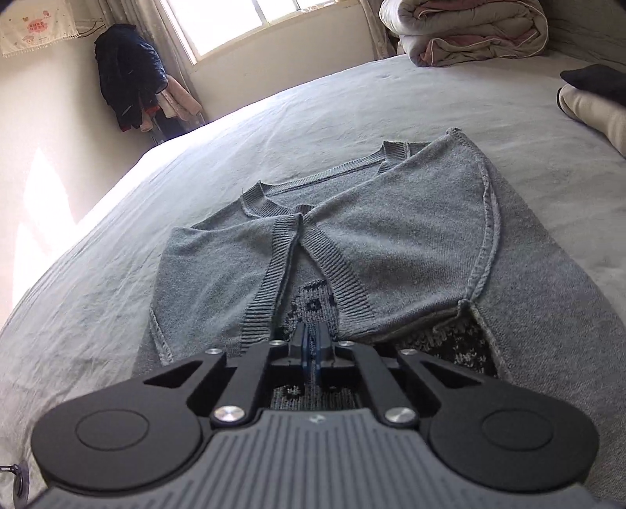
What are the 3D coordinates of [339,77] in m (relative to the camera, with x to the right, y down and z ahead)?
(0.083, -0.645, 0.886)

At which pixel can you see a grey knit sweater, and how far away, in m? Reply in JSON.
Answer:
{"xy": [391, 234], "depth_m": 0.191}

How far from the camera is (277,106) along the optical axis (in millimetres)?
813

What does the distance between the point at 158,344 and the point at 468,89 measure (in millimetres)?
555

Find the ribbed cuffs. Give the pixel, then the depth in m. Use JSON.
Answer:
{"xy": [270, 282], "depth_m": 0.197}

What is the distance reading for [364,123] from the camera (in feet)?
1.32

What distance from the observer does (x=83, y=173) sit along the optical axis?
1436 millimetres

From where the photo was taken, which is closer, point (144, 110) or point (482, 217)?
point (482, 217)

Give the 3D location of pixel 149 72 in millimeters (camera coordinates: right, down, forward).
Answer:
(-1201, -1353, 1527)

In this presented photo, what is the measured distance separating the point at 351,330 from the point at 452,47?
0.82 m

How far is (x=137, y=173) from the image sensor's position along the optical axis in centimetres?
102.6

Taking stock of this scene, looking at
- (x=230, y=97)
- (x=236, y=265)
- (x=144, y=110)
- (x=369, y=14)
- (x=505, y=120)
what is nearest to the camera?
(x=236, y=265)

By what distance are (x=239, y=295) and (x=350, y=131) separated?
0.30 metres

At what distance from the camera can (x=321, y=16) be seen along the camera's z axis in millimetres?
1586

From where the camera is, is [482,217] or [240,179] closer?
[482,217]

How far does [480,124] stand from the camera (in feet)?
0.91

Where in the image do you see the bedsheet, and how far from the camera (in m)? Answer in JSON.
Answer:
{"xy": [117, 274], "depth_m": 0.339}

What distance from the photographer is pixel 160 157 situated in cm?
102.7

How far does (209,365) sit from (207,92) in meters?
2.51

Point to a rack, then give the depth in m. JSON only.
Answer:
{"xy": [132, 78], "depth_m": 1.505}

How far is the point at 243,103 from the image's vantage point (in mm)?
2042
